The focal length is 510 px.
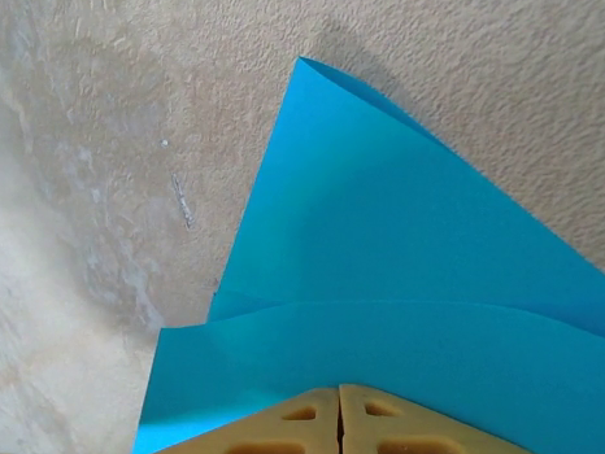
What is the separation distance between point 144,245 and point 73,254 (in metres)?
0.04

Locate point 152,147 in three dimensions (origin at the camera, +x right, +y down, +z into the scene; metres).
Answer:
(-0.030, -0.016, 0.106)

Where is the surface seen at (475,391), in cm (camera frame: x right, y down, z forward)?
(2.4, 2.2, 6.8)

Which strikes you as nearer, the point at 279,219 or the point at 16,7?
the point at 279,219

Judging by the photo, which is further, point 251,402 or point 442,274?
point 251,402

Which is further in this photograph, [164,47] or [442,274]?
[164,47]

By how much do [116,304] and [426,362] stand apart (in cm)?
10.3

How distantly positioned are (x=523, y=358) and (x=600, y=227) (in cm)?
2.0

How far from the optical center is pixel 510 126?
0.180 ft

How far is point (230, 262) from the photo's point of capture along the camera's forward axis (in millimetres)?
94

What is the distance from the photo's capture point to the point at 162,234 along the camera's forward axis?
0.12m

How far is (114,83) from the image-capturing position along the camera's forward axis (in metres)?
0.11

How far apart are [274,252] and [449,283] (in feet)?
0.10

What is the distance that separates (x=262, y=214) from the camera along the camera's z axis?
0.08 metres

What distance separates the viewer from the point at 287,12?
0.07m

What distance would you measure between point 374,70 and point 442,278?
0.03m

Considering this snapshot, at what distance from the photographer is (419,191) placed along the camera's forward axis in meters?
0.07

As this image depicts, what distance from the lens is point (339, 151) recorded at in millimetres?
71

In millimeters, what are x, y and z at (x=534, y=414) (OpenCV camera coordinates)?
(29, 24, 62)

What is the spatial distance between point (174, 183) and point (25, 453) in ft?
1.04

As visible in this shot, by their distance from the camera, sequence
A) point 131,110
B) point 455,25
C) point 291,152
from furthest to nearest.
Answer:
point 131,110 → point 291,152 → point 455,25

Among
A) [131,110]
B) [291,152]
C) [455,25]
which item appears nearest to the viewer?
[455,25]

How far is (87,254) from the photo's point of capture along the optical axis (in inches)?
5.89
